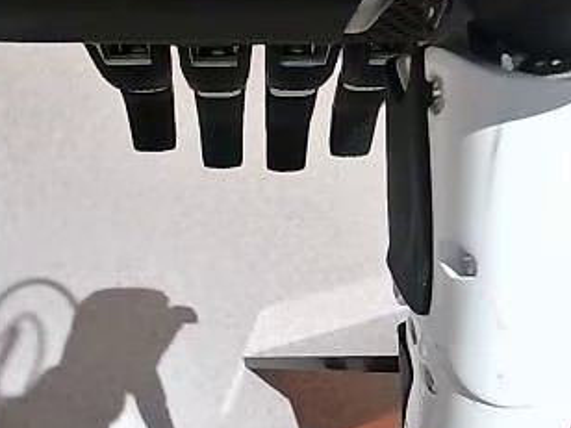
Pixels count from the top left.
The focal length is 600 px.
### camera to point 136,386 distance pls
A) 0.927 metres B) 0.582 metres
B) 0.582 metres

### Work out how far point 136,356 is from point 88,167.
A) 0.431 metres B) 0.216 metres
B) 0.216 metres

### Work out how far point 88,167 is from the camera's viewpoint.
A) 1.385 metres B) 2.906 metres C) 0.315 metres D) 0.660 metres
D) 0.660 metres

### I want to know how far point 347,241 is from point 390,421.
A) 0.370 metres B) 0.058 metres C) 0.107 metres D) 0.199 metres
D) 0.199 metres

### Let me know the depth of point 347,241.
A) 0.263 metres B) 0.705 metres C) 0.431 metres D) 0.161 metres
B) 0.705 metres

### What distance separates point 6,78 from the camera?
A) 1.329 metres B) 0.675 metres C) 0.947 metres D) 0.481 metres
B) 0.675 metres

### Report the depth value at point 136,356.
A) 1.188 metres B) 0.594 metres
B) 0.594 metres

